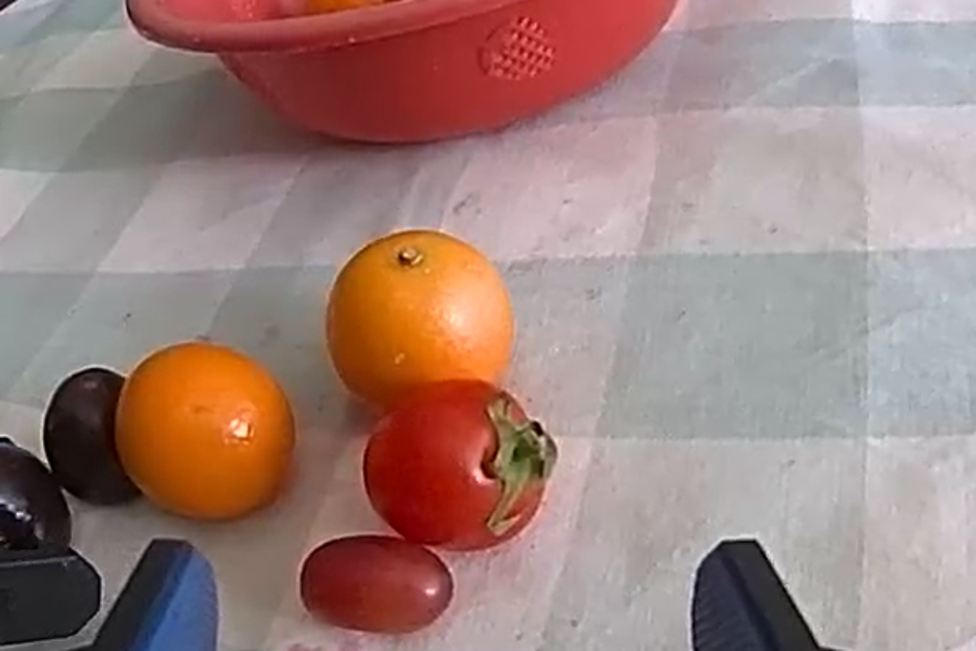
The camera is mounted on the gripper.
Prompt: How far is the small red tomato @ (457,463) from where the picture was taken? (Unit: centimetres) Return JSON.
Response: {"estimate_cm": 17.1}

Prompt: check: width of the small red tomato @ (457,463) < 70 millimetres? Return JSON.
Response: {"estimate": true}

